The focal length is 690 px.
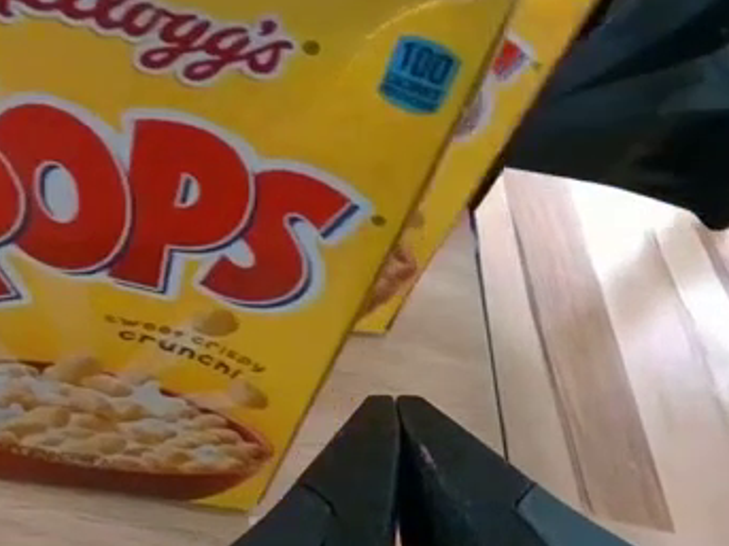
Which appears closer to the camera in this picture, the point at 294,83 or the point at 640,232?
the point at 294,83

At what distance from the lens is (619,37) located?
0.17 metres

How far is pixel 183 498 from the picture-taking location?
18.1cm

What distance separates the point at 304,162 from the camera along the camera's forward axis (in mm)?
105

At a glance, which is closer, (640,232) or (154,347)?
(154,347)

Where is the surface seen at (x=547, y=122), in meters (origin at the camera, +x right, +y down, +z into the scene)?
(0.044, -0.036, 0.171)

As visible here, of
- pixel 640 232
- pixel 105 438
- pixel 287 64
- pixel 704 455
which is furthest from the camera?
pixel 640 232

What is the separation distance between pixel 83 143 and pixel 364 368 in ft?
0.53

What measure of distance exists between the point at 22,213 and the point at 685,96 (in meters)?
0.15

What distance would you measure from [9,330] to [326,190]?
0.238 feet

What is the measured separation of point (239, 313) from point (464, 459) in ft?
0.20

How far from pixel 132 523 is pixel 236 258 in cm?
10.0

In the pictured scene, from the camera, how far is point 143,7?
0.293ft

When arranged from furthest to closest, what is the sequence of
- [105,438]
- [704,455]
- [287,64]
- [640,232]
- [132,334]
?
[640,232]
[704,455]
[105,438]
[132,334]
[287,64]

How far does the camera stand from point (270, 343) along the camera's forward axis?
133 mm

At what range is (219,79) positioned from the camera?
96 millimetres

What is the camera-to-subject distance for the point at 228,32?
0.09 m

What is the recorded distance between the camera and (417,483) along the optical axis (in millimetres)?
84

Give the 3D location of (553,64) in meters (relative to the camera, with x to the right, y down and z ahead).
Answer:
(0.044, -0.049, 0.166)

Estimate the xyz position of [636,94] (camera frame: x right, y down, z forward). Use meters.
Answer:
(0.064, -0.042, 0.168)

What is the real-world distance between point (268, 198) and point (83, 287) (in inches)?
1.65

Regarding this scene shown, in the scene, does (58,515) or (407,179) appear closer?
(407,179)

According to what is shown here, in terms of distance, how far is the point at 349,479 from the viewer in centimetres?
7.4
